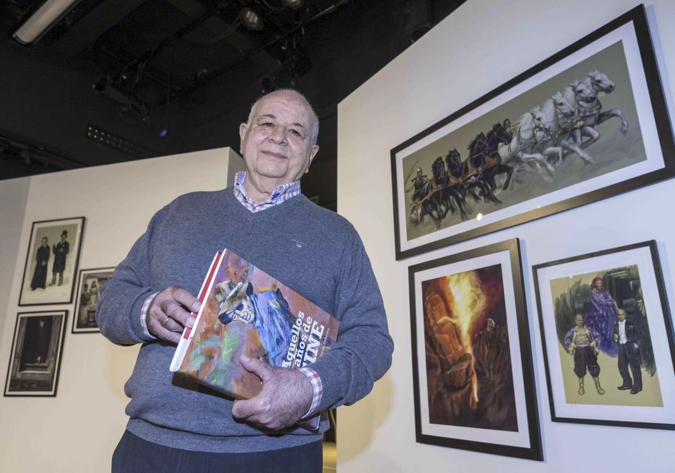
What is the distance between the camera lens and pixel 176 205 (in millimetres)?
1442

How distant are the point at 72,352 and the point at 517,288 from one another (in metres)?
3.81

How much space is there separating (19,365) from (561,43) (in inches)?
190

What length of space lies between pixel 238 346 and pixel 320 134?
176 inches

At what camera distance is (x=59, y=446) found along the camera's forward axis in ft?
12.9

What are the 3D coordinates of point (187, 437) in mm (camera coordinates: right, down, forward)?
(-348, 465, 1089)

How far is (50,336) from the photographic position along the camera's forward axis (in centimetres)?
421

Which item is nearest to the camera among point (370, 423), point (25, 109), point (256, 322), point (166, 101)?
point (256, 322)

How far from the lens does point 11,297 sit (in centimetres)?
449

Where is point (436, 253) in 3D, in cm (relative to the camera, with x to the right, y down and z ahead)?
(53, 9, 250)

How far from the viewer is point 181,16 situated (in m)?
5.28

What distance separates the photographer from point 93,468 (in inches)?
148

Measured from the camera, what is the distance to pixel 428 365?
7.86 feet

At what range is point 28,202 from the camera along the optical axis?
475 centimetres

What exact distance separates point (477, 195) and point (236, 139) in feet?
14.5

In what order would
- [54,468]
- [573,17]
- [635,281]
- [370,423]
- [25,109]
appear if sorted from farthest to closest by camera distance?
[25,109], [54,468], [370,423], [573,17], [635,281]

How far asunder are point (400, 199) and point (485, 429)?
1.33m

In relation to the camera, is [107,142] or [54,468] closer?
[54,468]

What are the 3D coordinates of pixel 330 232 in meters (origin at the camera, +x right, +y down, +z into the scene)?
(-0.02, -0.01, 1.42)

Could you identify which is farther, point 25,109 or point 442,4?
point 25,109

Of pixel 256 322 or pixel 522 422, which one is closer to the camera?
pixel 256 322

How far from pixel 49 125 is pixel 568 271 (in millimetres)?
5836

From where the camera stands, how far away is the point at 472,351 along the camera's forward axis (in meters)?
2.18
